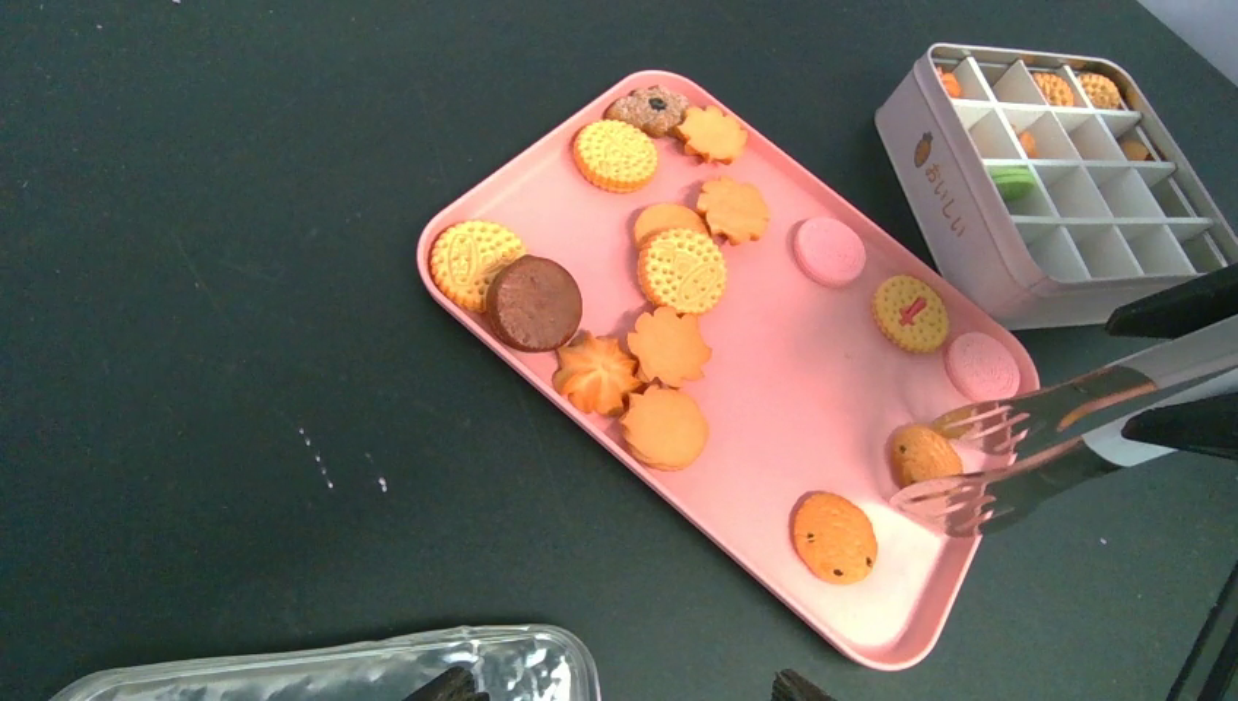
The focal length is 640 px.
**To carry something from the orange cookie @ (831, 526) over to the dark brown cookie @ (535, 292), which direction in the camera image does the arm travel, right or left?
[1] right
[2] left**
2

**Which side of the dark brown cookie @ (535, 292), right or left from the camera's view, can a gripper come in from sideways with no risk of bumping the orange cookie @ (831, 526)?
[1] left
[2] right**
1

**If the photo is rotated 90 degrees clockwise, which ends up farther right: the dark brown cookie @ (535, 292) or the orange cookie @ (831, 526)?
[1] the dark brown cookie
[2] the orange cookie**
1

